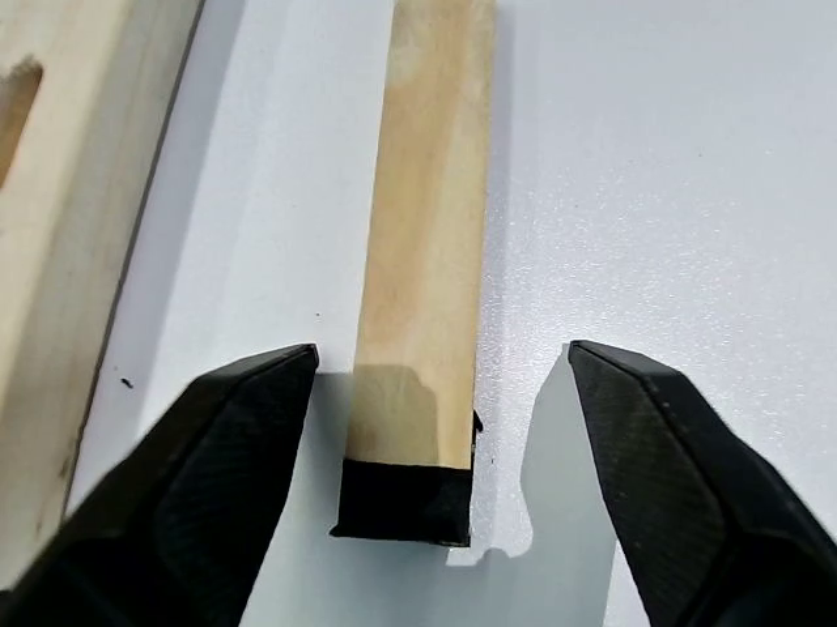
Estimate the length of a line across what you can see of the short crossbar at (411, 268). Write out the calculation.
Actual size ≈ 2.8 cm
Edges: (365, 265), (480, 274)
Size in pixels = √((480 − 365)² + (274 − 265)²) = 115 px
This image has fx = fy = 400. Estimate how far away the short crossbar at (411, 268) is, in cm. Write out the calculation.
Distance = focal length × actual size / size in pixels = 400 × 2.8 / 115 = 9.7 cm
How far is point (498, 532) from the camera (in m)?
0.100
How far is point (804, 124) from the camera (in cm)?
11.7
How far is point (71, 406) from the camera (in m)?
0.105
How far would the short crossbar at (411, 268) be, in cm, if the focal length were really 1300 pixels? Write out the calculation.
Distance = focal length × actual size / size in pixels = 1300 × 2.8 / 115 = 31.7 cm
